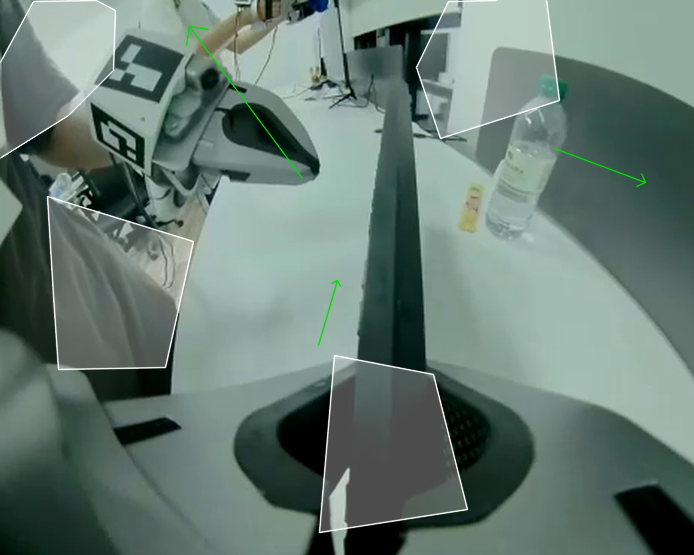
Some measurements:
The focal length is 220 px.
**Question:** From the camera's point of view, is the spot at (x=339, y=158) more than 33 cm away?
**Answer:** Yes.

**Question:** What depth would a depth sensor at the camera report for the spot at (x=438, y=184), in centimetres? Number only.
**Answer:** 38.8

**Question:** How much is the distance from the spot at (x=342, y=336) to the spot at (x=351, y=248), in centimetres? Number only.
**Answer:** 12.8

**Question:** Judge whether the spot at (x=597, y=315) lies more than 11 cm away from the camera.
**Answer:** Yes.

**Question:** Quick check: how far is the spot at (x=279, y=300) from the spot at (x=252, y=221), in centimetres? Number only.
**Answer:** 18.9

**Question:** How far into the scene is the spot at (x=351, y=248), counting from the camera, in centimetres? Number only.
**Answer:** 31.7

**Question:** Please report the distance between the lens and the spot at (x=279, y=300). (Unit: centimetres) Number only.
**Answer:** 28.1

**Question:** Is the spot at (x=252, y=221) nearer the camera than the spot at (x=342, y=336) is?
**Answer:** No.

